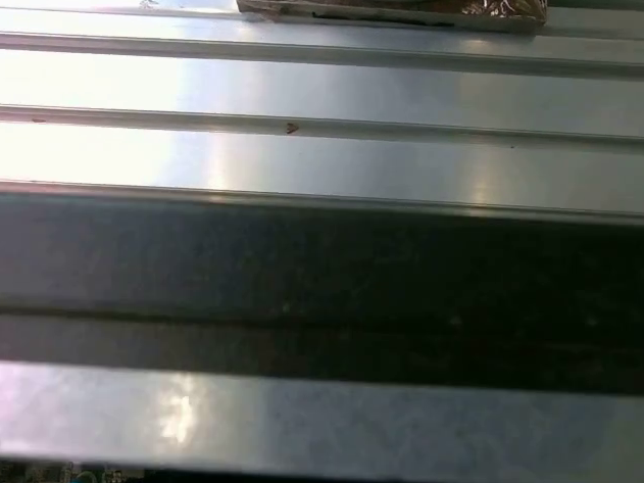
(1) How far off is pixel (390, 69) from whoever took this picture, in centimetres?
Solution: 21.3 cm
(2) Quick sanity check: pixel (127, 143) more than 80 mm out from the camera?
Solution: yes
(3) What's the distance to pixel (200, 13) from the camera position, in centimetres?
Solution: 21.6 cm
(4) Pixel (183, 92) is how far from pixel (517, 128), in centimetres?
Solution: 17.5 cm
